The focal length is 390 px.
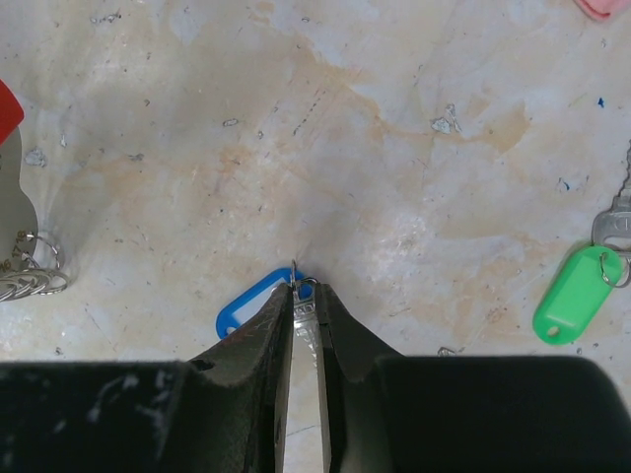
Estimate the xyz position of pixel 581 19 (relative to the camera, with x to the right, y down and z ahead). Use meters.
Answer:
(0.102, -0.084, 0.146)

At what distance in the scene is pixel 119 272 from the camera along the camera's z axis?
172 millimetres

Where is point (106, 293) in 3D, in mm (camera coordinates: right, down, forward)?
(-95, 24, 174)

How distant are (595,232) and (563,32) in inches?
3.23

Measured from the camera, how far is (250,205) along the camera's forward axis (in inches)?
6.45

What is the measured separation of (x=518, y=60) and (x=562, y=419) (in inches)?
6.20

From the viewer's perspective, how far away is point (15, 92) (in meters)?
0.156

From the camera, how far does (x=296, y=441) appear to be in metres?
0.189

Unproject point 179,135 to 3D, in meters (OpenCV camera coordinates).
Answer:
(-0.056, -0.043, 0.158)

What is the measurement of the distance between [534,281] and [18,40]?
0.775 feet

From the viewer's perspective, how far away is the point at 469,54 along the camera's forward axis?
150 millimetres

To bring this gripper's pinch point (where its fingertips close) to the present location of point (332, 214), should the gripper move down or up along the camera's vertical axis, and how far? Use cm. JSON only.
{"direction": "up", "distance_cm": 3.1}

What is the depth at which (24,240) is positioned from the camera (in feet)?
0.530

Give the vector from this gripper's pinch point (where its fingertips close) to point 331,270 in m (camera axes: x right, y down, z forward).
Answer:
(0.011, -0.007, 0.020)

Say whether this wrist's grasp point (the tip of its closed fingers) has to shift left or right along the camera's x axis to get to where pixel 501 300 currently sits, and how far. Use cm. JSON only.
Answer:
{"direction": "right", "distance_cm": 8.7}

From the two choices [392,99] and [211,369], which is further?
[392,99]

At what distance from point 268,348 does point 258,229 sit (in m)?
0.088

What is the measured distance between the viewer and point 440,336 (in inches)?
6.91

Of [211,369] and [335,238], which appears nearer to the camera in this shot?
[211,369]

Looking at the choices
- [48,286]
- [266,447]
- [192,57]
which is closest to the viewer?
[266,447]

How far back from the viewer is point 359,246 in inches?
6.57

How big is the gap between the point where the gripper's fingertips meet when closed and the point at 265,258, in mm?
29

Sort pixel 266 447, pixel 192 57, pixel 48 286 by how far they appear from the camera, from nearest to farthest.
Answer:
pixel 266 447 < pixel 192 57 < pixel 48 286

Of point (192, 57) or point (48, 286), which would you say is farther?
point (48, 286)

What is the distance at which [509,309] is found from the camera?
0.564ft

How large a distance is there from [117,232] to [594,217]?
0.672ft

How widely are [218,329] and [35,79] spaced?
12.8cm
